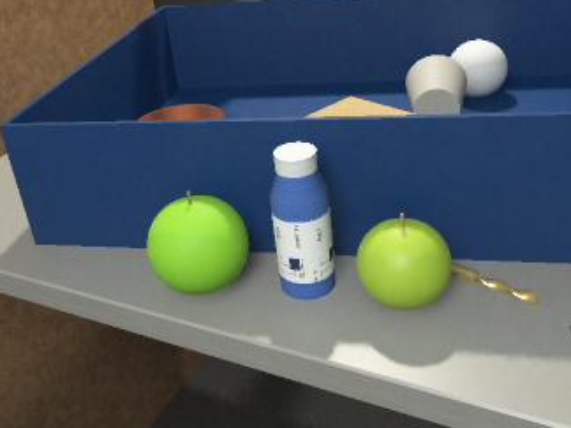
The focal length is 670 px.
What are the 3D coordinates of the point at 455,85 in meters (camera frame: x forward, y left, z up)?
(0.702, -0.176, 0.134)

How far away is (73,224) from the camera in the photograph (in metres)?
0.59

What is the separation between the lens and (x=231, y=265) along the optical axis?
0.50m

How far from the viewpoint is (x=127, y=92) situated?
779 millimetres

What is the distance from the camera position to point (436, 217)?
1.698 feet

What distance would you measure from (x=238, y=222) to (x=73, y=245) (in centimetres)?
18.7

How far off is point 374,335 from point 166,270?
0.505ft

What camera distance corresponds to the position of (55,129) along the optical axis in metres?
0.54

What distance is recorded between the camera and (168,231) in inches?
19.15

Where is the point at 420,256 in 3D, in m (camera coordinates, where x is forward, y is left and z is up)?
(0.454, -0.088, -0.027)

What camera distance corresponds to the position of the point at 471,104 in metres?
0.78

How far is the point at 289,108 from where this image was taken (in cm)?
83.0

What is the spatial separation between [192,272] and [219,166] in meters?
0.09

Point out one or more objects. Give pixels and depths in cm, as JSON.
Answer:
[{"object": "bottle", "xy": [302, 222], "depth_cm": 47.3}, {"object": "ball", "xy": [482, 67], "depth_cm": 75.5}, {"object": "cup", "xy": [436, 85], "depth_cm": 69.0}]
